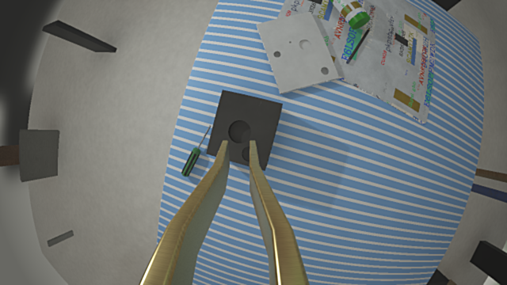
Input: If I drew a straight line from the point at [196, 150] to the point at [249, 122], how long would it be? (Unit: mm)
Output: 149
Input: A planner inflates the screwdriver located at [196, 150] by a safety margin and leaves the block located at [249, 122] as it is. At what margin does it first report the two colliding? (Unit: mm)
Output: 26
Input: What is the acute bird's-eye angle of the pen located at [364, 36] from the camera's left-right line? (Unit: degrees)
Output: 53
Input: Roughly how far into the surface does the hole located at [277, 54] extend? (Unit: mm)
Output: 10
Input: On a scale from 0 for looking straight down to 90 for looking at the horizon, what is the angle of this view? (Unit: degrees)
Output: 8
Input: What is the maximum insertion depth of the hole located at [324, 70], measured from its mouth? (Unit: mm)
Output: 10
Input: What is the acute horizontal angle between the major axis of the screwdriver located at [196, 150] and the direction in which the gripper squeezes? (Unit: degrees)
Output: 59
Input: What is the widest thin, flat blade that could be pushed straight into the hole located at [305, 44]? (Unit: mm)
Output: 27
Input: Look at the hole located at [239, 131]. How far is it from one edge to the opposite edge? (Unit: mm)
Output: 41
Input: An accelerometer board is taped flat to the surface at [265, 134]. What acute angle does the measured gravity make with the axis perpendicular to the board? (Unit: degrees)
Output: 0
